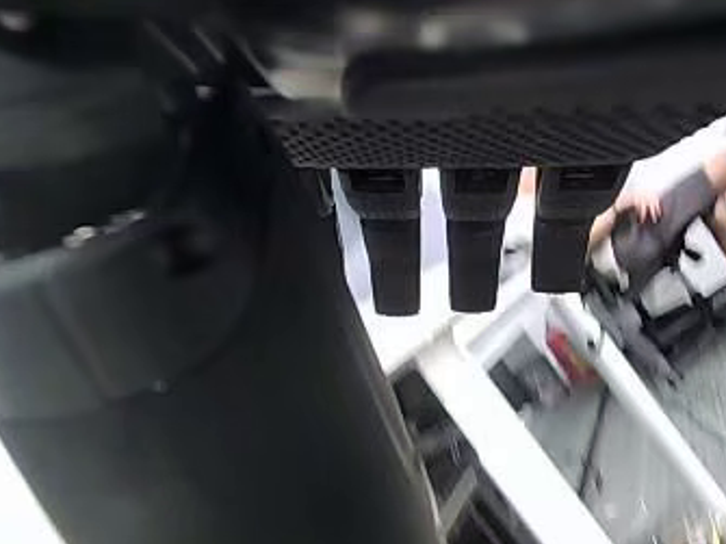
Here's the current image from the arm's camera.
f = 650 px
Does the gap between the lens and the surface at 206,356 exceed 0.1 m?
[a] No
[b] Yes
[a] No
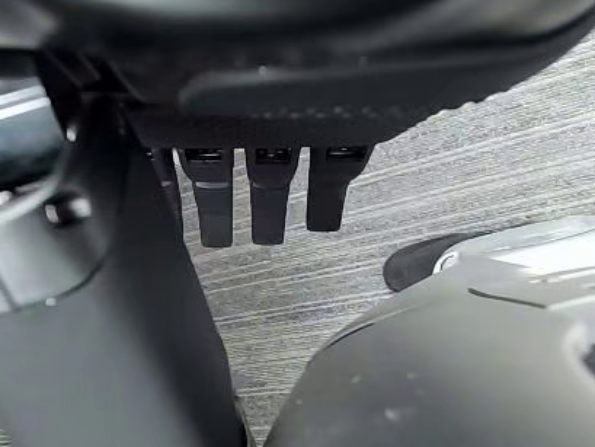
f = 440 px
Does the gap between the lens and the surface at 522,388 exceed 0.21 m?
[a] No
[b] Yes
[a] No
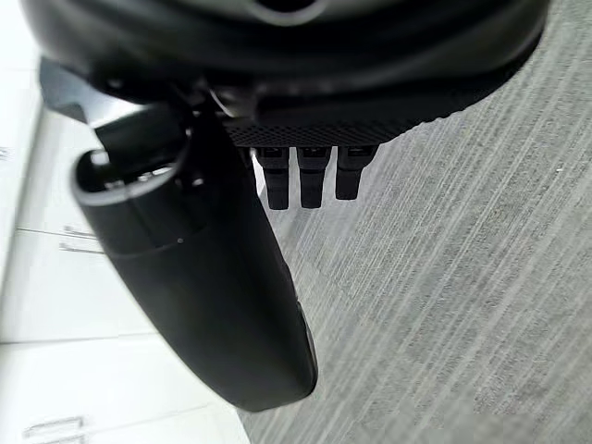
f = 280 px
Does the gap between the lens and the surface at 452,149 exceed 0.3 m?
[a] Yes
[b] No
[a] Yes
